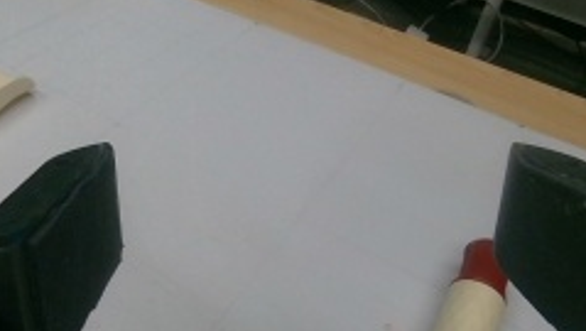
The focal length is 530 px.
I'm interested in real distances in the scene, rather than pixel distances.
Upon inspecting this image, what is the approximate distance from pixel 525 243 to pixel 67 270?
74mm

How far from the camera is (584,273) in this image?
8.0cm

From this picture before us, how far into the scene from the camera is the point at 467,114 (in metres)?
0.348

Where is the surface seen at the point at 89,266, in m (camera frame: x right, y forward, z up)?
(-0.032, 0.083, -0.016)

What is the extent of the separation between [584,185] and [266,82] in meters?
0.278

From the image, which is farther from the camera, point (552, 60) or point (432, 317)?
point (552, 60)

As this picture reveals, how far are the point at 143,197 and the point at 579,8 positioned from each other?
1.534 metres

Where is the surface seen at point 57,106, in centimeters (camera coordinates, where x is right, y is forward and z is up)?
(-13.9, 30.5, 3.5)

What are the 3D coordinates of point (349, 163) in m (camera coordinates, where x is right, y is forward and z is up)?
(0.031, 0.300, 0.001)

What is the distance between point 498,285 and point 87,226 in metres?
0.189

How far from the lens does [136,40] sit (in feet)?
1.197

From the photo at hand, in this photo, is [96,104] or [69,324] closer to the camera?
[69,324]

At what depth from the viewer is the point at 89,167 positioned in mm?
86

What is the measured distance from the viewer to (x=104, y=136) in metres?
0.292

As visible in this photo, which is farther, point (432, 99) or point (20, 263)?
point (432, 99)

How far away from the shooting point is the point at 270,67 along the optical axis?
360mm

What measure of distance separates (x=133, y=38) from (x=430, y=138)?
0.693 feet

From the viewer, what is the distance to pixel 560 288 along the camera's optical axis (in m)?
0.086

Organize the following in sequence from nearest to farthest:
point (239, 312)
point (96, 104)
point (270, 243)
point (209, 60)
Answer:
point (239, 312) → point (270, 243) → point (96, 104) → point (209, 60)

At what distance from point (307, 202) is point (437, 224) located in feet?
0.220

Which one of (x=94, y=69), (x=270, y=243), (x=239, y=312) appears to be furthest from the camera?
(x=94, y=69)

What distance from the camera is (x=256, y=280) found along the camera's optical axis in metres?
0.236

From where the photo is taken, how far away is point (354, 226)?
0.266 metres
